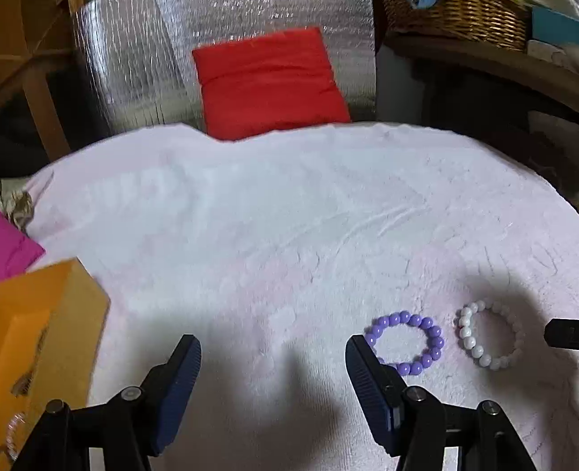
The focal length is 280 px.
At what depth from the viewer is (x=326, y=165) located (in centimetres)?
39.9

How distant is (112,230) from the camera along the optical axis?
0.346 metres

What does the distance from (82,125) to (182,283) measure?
859 millimetres

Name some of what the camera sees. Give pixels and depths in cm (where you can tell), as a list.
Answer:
- white bead bracelet [488, 335]
- orange jewelry box [25, 365]
- pale pink towel [271, 230]: 28.4 cm
- red cushion [266, 82]: 67.6 cm
- wicker basket [450, 2]
- purple bead bracelet [408, 343]

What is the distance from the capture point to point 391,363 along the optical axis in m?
0.158

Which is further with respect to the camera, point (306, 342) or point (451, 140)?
point (451, 140)

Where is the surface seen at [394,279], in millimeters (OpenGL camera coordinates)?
(88, -35, -216)

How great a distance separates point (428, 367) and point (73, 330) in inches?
10.48

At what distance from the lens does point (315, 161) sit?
41.6cm

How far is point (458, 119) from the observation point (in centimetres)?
81.0

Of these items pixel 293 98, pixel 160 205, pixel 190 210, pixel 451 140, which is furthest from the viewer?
pixel 293 98

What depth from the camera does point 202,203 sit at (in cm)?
34.8

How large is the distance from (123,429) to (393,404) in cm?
7.8

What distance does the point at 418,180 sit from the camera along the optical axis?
1.144ft

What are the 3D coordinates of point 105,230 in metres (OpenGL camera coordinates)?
(-0.279, 0.016, -0.353)

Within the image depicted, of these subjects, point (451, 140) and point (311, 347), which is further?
point (451, 140)

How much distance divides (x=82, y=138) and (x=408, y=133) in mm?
954

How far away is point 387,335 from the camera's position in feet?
0.582
